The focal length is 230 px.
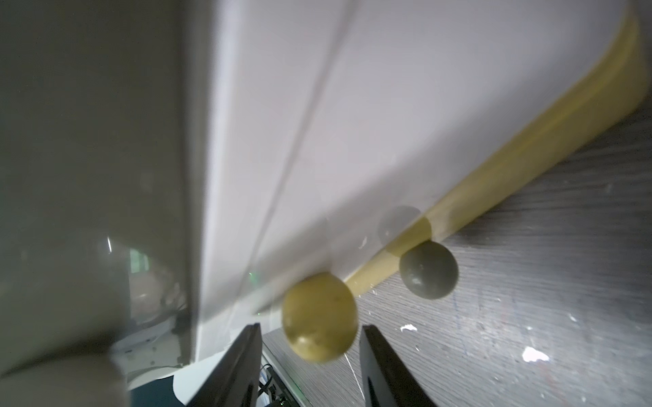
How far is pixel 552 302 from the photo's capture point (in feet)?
0.350

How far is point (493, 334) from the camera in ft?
0.421

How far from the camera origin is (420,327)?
6.64 inches

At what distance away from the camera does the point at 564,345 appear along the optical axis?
105mm

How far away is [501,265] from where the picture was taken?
0.122 m

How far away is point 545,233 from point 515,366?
2.72 inches

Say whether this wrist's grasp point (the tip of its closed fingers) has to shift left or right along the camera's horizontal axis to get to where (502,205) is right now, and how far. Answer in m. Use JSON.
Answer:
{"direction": "right", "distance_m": 0.097}

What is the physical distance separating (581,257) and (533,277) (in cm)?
2.0

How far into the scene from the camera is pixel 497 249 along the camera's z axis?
0.123m

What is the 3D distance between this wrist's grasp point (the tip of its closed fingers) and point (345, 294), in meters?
0.020

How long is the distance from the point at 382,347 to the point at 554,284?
9.1cm

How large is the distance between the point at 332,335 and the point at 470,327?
10.5cm

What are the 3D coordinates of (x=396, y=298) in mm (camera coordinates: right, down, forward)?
(66, 71, 185)

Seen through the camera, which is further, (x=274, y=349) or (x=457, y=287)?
(x=274, y=349)

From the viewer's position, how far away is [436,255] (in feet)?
0.377

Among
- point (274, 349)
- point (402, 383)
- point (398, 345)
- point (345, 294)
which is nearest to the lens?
point (402, 383)

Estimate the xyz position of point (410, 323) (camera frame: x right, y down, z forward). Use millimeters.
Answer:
(73, 85, 176)

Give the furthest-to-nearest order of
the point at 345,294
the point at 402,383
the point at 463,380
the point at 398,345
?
1. the point at 398,345
2. the point at 463,380
3. the point at 345,294
4. the point at 402,383

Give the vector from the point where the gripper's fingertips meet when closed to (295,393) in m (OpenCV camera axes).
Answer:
(-0.035, 0.248, 0.293)

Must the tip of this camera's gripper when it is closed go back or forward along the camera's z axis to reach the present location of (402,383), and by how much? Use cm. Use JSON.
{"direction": "back", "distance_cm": 2.7}

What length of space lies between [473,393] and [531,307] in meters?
0.068

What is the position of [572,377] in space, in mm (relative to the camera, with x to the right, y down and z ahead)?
(117, 73, 104)

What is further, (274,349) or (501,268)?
(274,349)

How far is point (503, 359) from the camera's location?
126 mm

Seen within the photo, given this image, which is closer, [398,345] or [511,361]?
[511,361]

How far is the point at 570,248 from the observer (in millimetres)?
100

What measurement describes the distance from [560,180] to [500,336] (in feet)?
0.269
